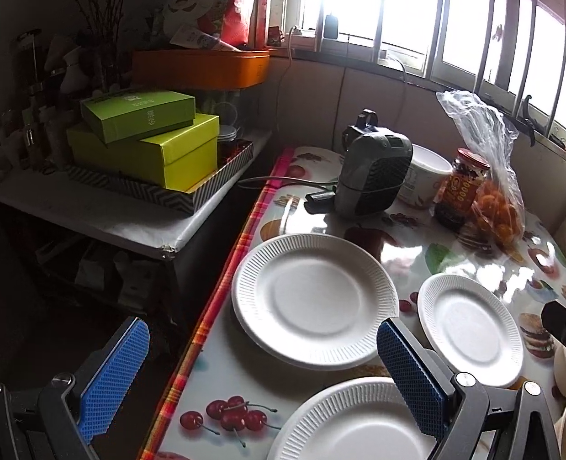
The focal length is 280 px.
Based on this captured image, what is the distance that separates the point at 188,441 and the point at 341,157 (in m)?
0.588

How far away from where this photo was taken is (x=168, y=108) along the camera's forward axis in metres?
0.356

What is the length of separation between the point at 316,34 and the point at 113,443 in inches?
49.07

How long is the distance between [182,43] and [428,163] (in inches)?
20.10

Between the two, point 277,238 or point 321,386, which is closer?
point 321,386

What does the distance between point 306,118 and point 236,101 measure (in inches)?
8.00

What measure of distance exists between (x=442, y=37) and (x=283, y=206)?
64.8 centimetres

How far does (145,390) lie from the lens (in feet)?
2.280

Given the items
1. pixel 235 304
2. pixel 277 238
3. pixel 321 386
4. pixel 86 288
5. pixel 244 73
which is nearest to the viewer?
pixel 321 386

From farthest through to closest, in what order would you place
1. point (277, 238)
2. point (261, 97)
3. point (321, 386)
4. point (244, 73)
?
point (261, 97)
point (244, 73)
point (277, 238)
point (321, 386)

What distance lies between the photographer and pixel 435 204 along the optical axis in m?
0.481

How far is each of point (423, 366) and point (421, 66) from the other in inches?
29.04

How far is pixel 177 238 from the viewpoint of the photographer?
35.2 centimetres

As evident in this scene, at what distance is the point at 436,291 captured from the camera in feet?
1.000

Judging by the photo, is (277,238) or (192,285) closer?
(277,238)

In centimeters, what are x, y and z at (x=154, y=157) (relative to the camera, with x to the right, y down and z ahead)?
(-17.8, -10.3, 35.5)

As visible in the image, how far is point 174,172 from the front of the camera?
39.0 centimetres

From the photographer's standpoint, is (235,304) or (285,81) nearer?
(235,304)

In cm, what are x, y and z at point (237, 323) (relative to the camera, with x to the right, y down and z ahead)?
(-4.4, 9.1, 26.0)

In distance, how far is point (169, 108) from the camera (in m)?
0.356

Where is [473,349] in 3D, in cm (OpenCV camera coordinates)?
(22.4, 13.3, 24.8)

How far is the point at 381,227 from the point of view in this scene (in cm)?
41.5

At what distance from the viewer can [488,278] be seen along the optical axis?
35.2 cm
